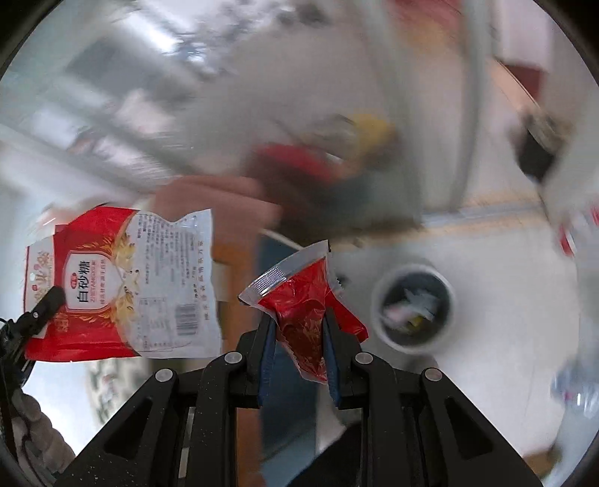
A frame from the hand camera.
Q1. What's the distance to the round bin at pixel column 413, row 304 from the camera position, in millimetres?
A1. The round bin at pixel column 413, row 304 sits about 624mm away.

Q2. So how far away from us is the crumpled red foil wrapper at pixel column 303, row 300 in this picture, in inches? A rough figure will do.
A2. It's roughly 4in from the lens.

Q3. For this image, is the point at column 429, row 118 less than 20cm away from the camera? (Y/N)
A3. N

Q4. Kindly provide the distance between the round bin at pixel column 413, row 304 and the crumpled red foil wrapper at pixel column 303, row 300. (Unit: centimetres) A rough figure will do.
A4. roughly 64cm

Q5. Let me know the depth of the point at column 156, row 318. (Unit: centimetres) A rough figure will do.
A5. About 17cm from the camera.

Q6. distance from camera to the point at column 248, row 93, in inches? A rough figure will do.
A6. 13in or so.

